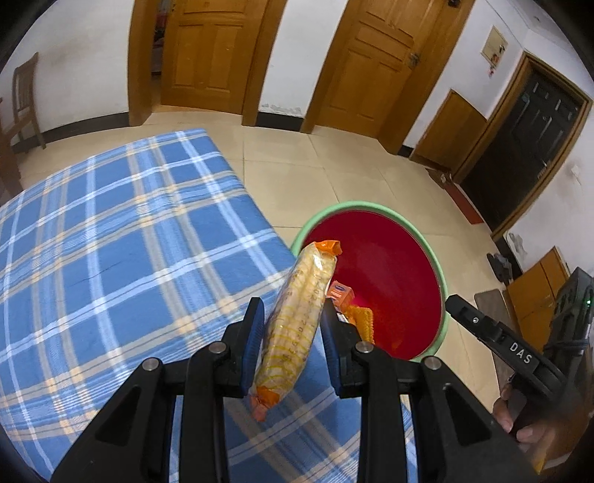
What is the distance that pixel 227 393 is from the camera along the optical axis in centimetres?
6.3

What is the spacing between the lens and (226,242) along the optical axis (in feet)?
0.682

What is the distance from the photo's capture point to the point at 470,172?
2.023 metres

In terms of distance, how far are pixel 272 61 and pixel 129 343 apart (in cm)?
161.4

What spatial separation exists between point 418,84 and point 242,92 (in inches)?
59.20

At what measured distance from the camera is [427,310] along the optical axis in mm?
303

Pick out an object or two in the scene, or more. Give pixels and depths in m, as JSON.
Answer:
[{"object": "tiled floor", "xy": [334, 163], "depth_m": 1.467}, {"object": "red bucket", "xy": [393, 268], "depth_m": 0.389}, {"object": "snack packet", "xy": [297, 323], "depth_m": 0.102}, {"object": "blue plaid tablecloth", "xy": [111, 242], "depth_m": 0.171}]

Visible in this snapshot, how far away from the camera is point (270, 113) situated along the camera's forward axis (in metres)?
1.456

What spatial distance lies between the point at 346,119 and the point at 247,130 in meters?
0.938

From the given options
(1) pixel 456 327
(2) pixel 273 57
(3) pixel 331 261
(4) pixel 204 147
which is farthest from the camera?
(2) pixel 273 57

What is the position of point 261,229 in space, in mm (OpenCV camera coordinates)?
(-33, -17, 227)

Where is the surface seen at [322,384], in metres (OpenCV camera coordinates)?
(0.021, 0.106, 0.151)

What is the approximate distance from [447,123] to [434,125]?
170mm

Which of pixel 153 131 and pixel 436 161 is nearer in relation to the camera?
pixel 153 131

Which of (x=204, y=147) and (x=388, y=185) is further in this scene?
(x=388, y=185)

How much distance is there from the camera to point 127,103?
1.062 meters

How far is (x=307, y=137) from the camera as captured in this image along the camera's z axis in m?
1.614

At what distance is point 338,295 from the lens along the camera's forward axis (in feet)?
1.520
